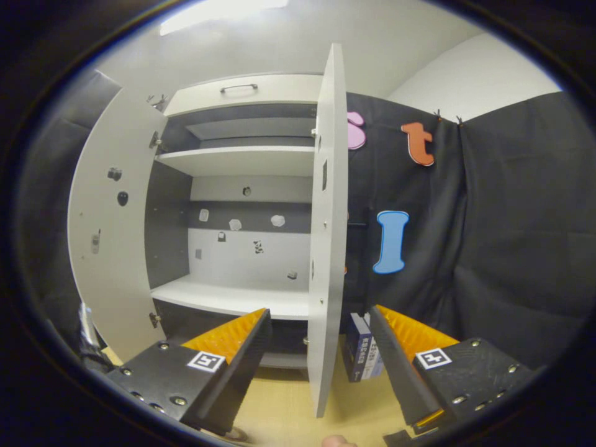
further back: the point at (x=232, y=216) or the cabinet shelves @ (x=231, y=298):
The point at (x=232, y=216).
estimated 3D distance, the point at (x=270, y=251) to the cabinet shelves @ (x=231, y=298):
25.0 cm.
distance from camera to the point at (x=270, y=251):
72.9 cm.
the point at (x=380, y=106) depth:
78.3 cm.
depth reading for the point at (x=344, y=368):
62.5 cm.
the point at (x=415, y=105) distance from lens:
122.4 cm.
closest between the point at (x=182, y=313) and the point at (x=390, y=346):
The point at (x=390, y=346).
